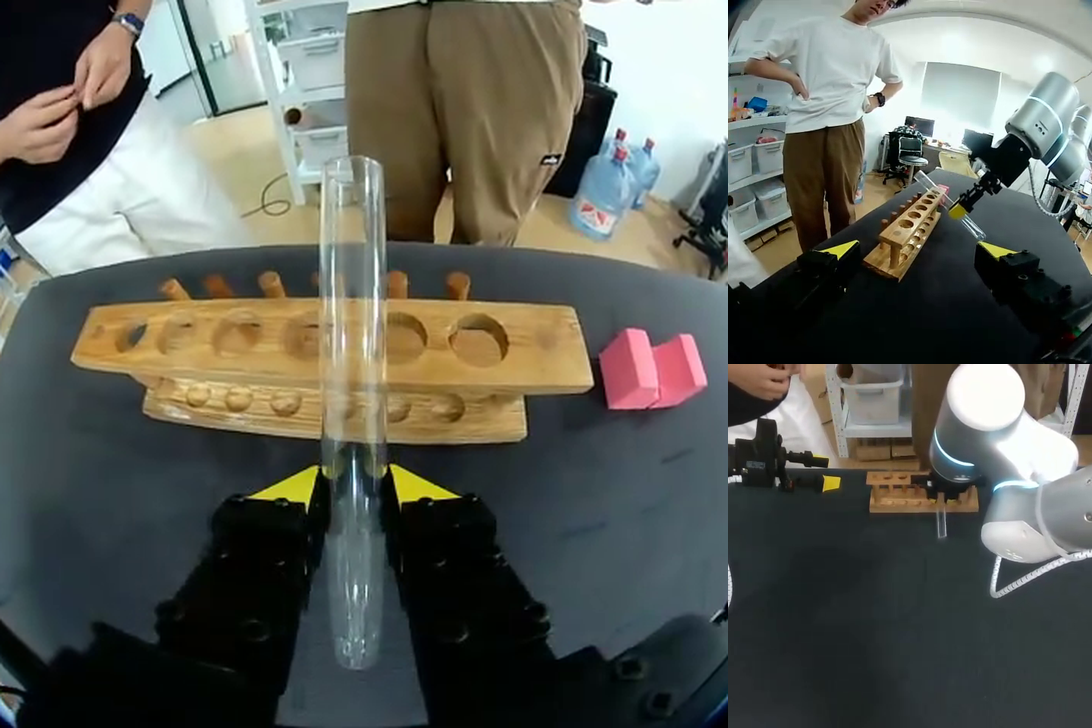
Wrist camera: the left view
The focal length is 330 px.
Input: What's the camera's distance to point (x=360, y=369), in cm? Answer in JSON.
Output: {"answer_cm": 9.9}
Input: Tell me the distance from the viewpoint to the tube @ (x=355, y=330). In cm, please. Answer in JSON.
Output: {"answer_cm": 9.9}
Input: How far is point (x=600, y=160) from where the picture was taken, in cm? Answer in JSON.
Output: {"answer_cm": 94.4}
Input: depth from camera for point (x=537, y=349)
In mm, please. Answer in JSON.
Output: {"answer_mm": 104}
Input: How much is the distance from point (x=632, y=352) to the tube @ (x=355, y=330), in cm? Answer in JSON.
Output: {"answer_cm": 17.4}
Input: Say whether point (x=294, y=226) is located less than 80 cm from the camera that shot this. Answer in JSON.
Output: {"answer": false}
